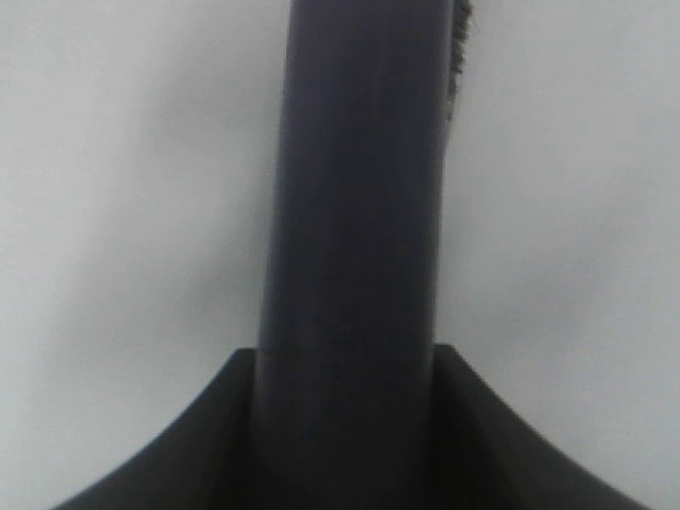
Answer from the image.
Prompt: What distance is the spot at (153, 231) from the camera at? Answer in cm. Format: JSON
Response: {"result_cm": 16.6}

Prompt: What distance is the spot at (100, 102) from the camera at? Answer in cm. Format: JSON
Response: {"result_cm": 15.6}

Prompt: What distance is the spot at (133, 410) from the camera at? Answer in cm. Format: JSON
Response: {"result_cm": 17.6}

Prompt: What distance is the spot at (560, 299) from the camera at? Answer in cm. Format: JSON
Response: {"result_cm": 20.5}

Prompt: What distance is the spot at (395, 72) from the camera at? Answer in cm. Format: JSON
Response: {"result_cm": 9.9}

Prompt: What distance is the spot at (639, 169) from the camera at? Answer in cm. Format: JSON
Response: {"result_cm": 20.2}

